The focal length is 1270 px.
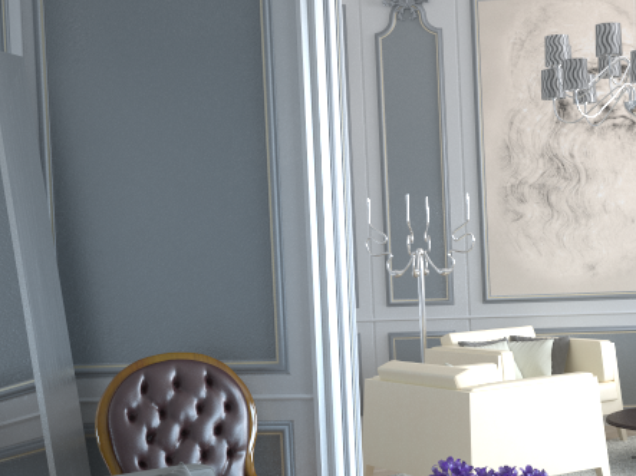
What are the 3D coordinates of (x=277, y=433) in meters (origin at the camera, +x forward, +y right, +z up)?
(4.07, -0.13, -0.63)

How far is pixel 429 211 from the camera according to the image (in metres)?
7.62

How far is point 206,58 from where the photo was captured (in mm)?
4125

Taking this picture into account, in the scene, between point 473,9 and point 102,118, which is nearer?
point 102,118

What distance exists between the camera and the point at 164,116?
4168 millimetres

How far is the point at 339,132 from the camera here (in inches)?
166

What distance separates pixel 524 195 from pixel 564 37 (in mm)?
1764

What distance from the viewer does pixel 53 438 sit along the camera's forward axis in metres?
3.97

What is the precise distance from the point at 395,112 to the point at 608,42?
2280 millimetres

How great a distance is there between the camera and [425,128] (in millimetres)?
7624

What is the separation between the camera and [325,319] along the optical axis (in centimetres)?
403

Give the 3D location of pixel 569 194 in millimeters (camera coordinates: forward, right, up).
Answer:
(7397, 1474, 257)

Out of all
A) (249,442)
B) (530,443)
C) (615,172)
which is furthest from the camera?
(615,172)

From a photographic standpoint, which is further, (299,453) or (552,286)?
(552,286)

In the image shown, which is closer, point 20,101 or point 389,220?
point 20,101

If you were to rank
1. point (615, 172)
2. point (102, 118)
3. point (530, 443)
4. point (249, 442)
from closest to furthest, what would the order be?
point (249, 442) → point (102, 118) → point (530, 443) → point (615, 172)

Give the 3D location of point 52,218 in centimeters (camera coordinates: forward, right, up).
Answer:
(427, -87, 6)

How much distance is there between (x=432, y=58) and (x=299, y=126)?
3718 millimetres

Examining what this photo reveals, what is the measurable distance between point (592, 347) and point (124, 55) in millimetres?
3508

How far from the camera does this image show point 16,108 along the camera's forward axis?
409 cm

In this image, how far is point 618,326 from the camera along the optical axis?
7331 millimetres

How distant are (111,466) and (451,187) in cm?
416

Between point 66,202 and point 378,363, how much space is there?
12.3 ft
